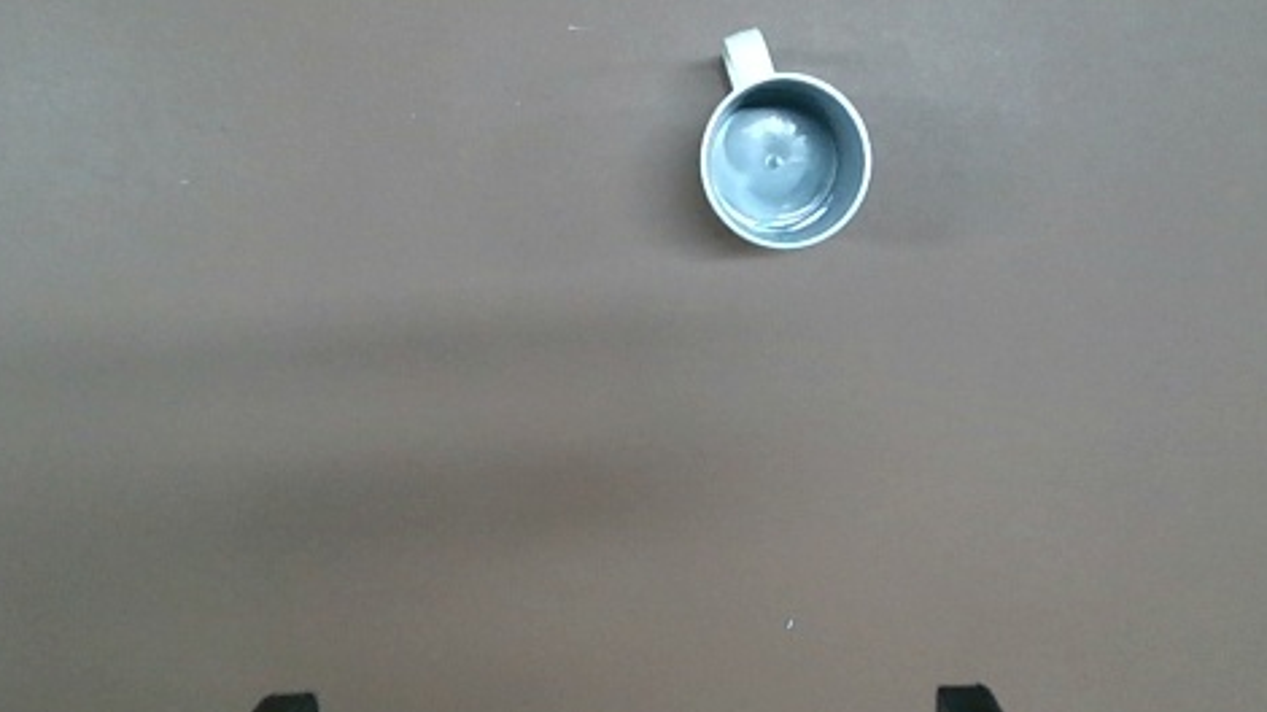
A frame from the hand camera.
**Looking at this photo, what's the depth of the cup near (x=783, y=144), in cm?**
58.7cm

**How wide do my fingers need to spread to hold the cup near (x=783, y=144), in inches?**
3.5in

